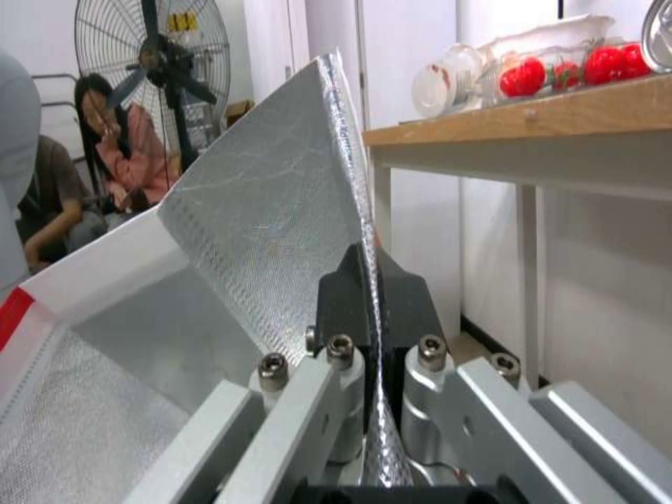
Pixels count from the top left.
farther one between the surface at column 616, row 66 and the surface at column 66, row 52:
The surface at column 66, row 52.
camera-to-surface at column 286, row 48 distance:
4ft.
closest to lens, the surface at column 553, row 246 or the surface at column 456, row 32:
The surface at column 553, row 246.
Distance (the surface at column 66, row 52, the surface at column 411, row 50):
11ft.
distance camera to the surface at column 411, row 50:
4ft.
depth to the surface at column 485, row 280:
5ft.
